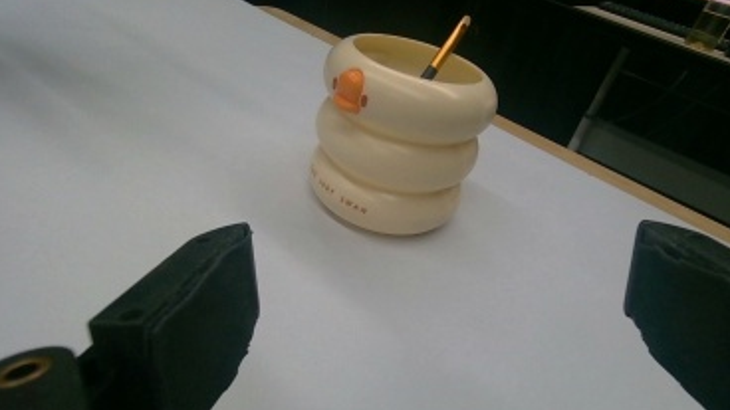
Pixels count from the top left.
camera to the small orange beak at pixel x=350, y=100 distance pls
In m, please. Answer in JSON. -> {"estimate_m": 0.220}
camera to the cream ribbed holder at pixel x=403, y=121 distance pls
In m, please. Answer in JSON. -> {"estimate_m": 0.221}
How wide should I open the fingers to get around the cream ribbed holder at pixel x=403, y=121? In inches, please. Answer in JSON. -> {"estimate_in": 3.7}
